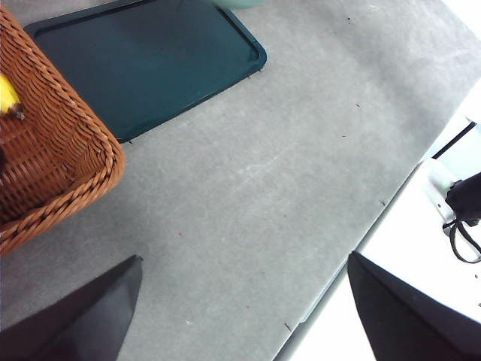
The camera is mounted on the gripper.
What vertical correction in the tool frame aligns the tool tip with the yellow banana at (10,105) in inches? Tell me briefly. Jog 1.2 in up.
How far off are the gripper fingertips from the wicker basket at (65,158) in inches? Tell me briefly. Approximately 10.0 in.
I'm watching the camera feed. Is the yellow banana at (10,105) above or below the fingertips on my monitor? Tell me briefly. The yellow banana at (10,105) appears above the fingertips in the photo.
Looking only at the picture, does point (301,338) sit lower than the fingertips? Yes.
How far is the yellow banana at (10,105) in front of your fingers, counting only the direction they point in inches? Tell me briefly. Estimated 7.1 in.
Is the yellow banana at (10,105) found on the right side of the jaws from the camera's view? no
